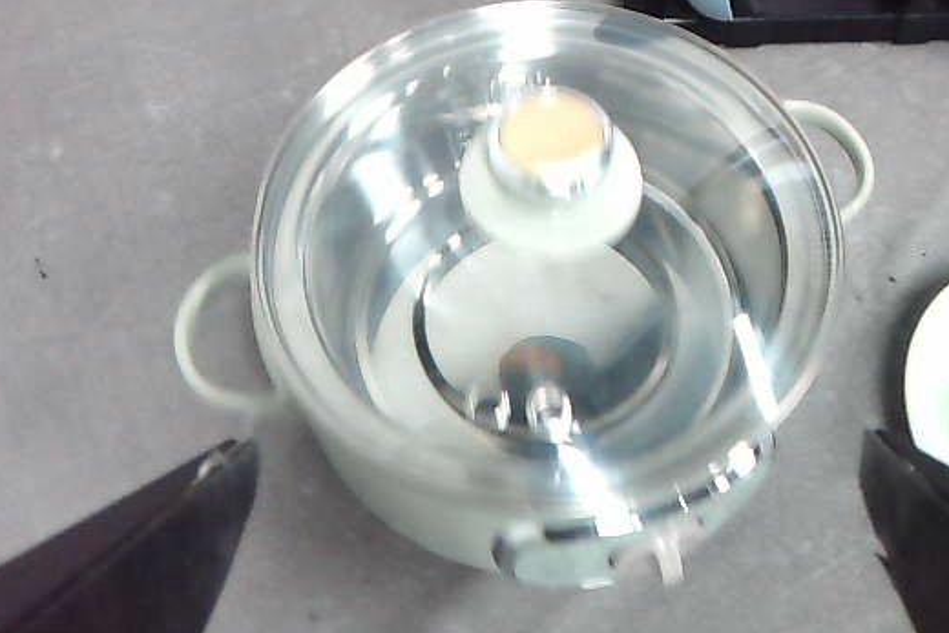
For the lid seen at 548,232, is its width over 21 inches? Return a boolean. false
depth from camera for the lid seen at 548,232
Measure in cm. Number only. 31.2
